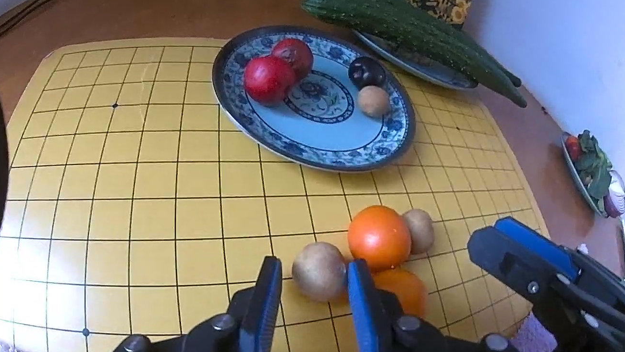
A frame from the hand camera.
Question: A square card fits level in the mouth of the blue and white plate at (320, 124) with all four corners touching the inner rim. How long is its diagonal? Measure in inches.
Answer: 5 in

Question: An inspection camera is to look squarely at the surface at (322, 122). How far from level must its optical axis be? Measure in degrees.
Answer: 89°

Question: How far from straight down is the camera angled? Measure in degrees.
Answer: 38°

